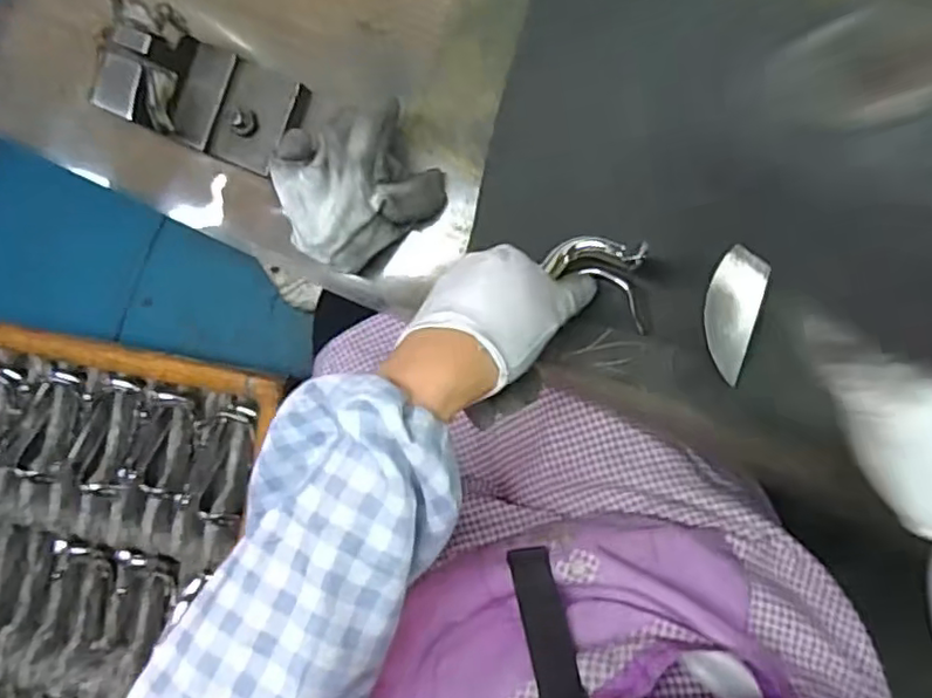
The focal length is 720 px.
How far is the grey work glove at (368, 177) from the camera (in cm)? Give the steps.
Edges: (309, 258), (438, 169)
Real size ≈ 9.1 cm
Size in pixels = sqrt((438 - 309)^2 + (258 - 169)^2) = 157 px
Distance = focal length * real size / size in pixels = 720 * 9.1 / 157 = 41.7 cm
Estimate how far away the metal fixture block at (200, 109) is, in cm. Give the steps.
Edges: (104, 41), (299, 126)
Real size ≈ 12.6 cm
Size in pixels = sqrt((299 - 104)^2 + (126 - 41)^2) = 213 px
Distance = focal length * real size / size in pixels = 720 * 12.6 / 213 = 42.6 cm
